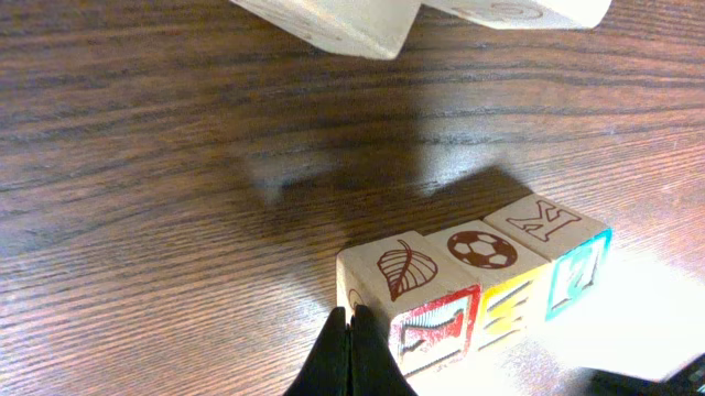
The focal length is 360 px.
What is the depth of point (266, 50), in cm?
7.7
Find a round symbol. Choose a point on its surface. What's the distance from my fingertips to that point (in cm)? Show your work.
Where the fingertips would meet: at (350, 324), depth ~ 9.5 cm
Round symbol: at (480, 249), depth ~ 11.4 cm
Forward = object depth - fingertip depth = 11.4 - 9.5 = 1.9 cm
Right of the fingertips ~ 4.1 cm
Down from the fingertips ~ -1.8 cm
Distance = sqrt(forward**2 + right**2 + down**2) = sqrt(1.9**2 + 4.1**2 + (-1.8)**2) = 4.9 cm
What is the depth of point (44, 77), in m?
0.063
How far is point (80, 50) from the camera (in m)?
0.063
